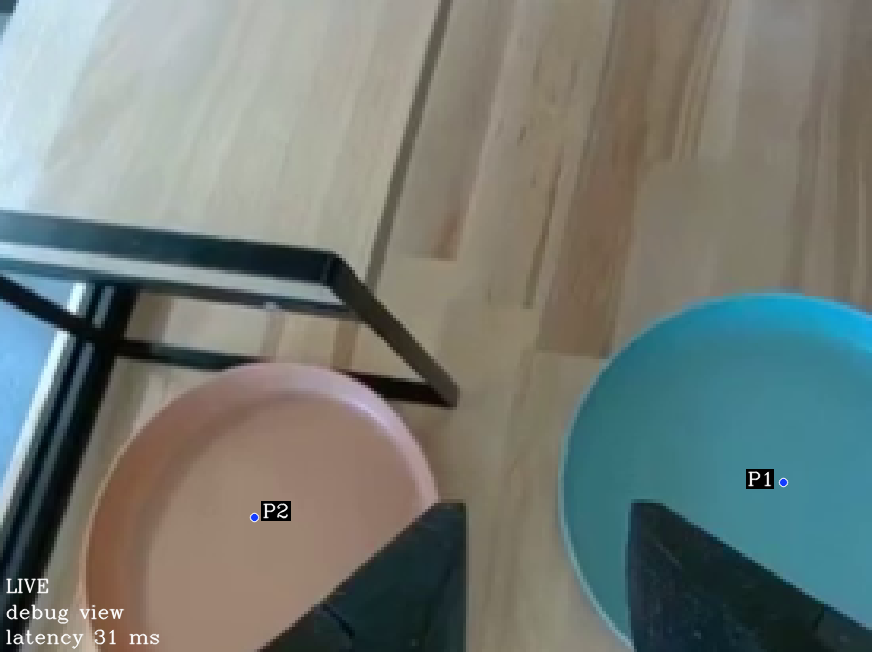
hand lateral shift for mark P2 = left by 12.9 centimeters
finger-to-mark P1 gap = 30.1 centimeters
